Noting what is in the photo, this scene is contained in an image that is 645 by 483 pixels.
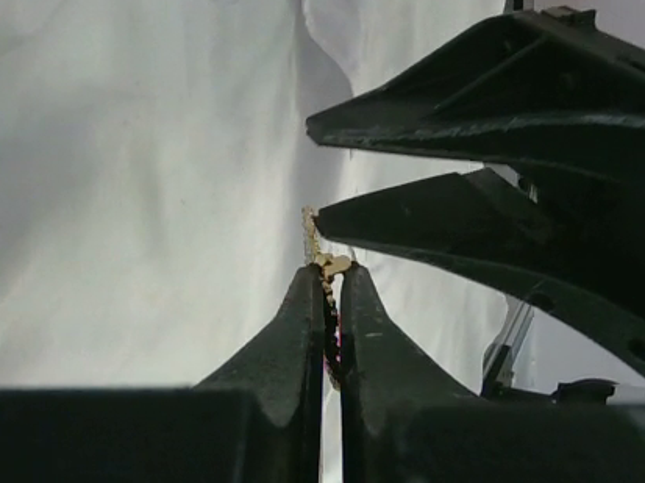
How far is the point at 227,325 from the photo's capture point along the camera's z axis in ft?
0.77

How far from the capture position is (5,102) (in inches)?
5.76

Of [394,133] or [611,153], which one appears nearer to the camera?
[611,153]

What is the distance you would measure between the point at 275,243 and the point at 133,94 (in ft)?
0.31

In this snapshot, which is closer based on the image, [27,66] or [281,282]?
[27,66]

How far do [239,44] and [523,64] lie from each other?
103 millimetres

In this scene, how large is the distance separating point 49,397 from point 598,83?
17.2cm

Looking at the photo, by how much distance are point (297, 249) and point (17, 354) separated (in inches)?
5.38

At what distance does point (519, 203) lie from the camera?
0.22 metres

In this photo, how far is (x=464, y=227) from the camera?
0.21 metres

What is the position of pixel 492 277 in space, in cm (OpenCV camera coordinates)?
(5.6, 1.2, 20.2)

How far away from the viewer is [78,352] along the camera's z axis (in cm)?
17.4

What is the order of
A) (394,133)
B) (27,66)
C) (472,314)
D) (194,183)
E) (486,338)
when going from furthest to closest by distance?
(486,338), (472,314), (194,183), (394,133), (27,66)

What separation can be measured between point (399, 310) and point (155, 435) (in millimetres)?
365

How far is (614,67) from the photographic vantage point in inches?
6.43

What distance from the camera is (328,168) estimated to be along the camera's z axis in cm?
29.4

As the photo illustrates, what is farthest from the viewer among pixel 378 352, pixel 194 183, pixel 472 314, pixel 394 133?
pixel 472 314

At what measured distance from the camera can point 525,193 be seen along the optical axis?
225 millimetres

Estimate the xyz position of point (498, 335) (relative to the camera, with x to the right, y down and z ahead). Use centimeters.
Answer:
(19.9, 10.5, 69.0)

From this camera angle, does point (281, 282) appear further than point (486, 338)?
No

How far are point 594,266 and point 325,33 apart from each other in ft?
0.52

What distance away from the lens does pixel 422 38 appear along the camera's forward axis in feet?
1.28

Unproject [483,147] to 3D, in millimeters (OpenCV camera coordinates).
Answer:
(46, -27, 173)
